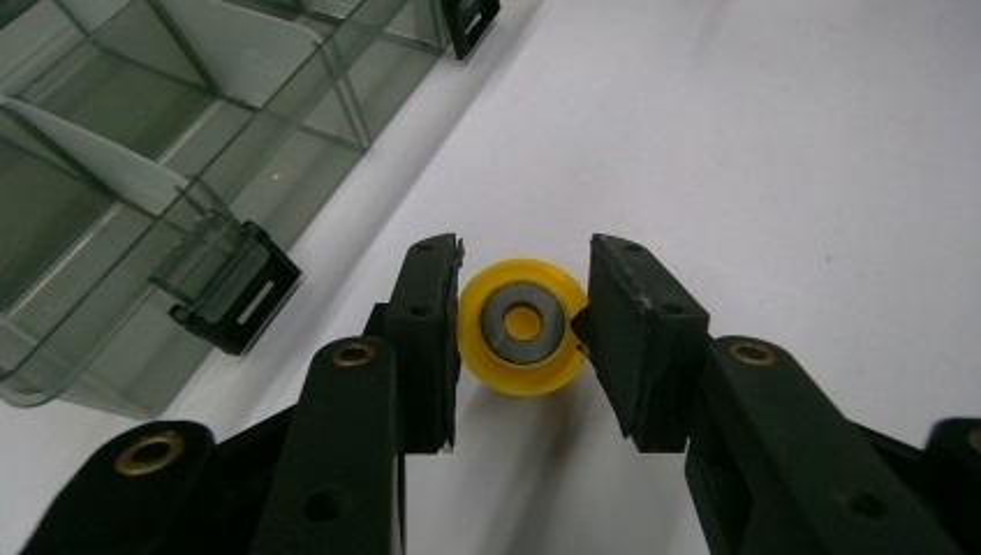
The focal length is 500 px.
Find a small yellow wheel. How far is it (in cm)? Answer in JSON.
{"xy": [521, 299], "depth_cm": 9.6}
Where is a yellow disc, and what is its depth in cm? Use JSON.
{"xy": [535, 378], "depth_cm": 9.2}
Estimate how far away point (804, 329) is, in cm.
12.3
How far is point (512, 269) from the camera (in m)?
0.098
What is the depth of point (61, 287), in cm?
14.5
